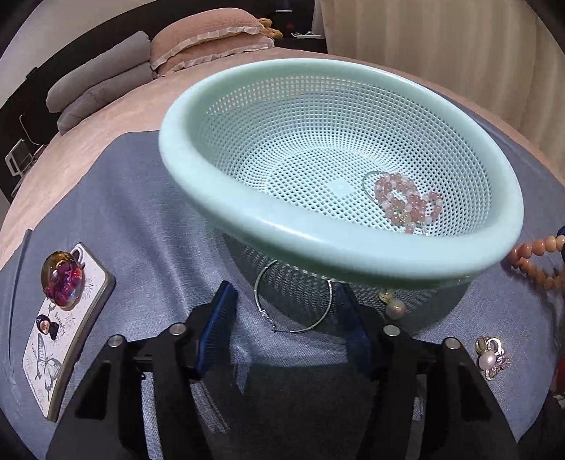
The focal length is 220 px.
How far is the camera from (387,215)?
0.471 ft

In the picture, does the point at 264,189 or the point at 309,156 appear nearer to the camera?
the point at 264,189

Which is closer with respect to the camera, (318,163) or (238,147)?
(238,147)

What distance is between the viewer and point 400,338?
2.62 inches

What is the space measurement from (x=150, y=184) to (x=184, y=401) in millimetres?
184

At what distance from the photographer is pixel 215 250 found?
0.439 ft

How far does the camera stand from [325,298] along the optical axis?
0.374 feet

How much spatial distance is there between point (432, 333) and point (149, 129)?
0.419 metres

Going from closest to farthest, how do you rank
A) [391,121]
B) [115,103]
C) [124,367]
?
[124,367] → [391,121] → [115,103]

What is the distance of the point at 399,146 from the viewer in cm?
17.4

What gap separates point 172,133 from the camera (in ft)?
0.254

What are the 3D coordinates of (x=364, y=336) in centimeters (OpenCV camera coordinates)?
(3.0, 3.9, 7.2)

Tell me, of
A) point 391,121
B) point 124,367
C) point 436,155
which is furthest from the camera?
point 391,121

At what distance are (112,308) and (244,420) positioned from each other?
11.2cm

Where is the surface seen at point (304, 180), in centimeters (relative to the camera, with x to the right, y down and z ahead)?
(1.7, -3.8, 16.7)

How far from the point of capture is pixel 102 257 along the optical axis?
0.137 metres

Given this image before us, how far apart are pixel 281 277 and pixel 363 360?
0.066 m

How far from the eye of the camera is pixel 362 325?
7.8cm

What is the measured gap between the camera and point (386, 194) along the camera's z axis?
0.154 meters

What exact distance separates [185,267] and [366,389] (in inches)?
4.85

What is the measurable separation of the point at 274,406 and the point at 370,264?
3.33 inches

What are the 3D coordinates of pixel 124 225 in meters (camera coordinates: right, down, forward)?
(-0.133, -0.005, 0.153)

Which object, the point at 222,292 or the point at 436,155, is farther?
the point at 436,155
